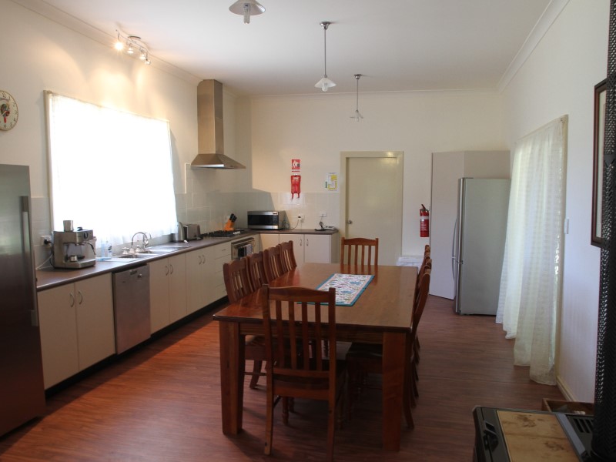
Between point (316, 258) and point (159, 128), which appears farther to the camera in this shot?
point (316, 258)

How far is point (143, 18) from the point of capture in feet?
13.0

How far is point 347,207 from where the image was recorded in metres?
7.29

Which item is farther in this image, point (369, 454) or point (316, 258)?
point (316, 258)

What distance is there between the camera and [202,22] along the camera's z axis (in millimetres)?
4050

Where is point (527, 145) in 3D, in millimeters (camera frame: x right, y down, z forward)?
(2110, -820, 4589)

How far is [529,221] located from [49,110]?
4120 millimetres

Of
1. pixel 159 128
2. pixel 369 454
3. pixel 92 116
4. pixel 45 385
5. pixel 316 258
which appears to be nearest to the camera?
pixel 369 454

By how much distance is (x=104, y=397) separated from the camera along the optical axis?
3384mm

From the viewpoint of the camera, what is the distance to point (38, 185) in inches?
147

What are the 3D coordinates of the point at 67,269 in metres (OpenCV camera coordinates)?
(-1.92, 0.31, 3.75)

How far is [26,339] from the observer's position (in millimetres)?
2944

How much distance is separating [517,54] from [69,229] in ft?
15.6

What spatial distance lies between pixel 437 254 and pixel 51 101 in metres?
4.74

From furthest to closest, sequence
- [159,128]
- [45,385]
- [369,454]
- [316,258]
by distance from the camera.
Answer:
[316,258] → [159,128] → [45,385] → [369,454]

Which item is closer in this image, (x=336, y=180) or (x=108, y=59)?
(x=108, y=59)

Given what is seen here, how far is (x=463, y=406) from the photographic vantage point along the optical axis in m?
3.26

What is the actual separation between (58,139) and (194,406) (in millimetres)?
2434

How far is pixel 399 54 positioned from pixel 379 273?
248 cm

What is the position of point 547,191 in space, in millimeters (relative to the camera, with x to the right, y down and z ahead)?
(1859, -308, 3706)

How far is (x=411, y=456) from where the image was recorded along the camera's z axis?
8.64 feet

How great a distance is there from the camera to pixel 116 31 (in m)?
4.29

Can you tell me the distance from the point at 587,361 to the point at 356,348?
1415mm
